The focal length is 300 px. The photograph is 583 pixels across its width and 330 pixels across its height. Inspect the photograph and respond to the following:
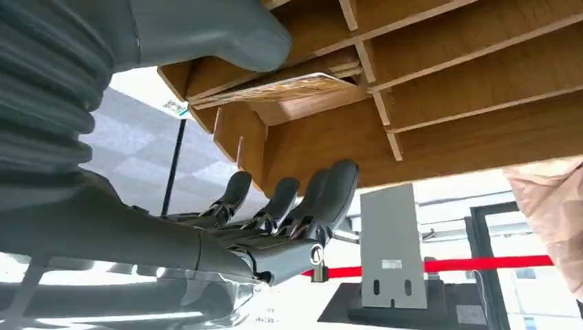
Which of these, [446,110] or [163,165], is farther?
[163,165]

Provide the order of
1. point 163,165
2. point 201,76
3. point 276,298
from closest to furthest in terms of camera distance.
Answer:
1. point 201,76
2. point 163,165
3. point 276,298

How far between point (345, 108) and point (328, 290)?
3246 millimetres

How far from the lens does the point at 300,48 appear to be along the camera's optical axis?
135mm

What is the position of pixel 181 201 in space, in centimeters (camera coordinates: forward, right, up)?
(318.7, -119.4, -36.8)

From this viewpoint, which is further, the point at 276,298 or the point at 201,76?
the point at 276,298

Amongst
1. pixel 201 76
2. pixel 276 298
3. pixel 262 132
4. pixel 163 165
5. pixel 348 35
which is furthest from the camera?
pixel 276 298

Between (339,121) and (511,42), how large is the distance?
0.342 ft

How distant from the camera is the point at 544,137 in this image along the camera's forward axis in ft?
0.456

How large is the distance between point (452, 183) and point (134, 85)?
111.22 inches

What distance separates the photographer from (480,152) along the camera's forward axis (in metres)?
0.150

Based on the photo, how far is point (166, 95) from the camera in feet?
0.917

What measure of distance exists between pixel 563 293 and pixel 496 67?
12.335 feet

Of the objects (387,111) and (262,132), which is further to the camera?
(262,132)

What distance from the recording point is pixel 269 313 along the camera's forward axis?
3162 mm

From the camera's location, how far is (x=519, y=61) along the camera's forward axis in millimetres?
131

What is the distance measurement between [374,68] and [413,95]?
0.031 m

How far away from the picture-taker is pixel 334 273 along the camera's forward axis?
1347 mm

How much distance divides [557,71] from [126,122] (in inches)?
77.71

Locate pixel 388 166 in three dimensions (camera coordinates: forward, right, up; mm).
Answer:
(171, 55, 0)

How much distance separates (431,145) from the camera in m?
0.164

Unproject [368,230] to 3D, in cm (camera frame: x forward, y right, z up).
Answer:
(107.6, 27.6, -22.9)

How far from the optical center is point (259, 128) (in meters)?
0.225
